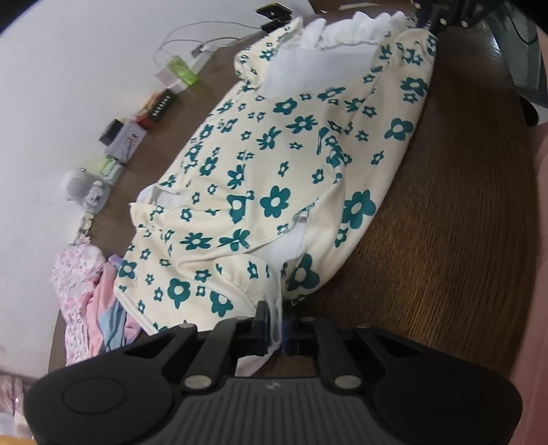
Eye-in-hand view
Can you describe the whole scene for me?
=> A cream garment with a dark teal flower print is spread across a dark brown table, seen at a tilt. Small items and a pile of pink and blue fabric sit along the table's edge near a pale wall. A black gripper reaches in from the bottom of the picture.
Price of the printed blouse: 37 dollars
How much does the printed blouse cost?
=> 37 dollars
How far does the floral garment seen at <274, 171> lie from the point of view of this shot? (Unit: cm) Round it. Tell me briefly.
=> Depth: 24 cm.
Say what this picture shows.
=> It shows a black gripper over a flower-patterned piece of clothing laid out on a dark table.
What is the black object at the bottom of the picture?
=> It is a black gripper.
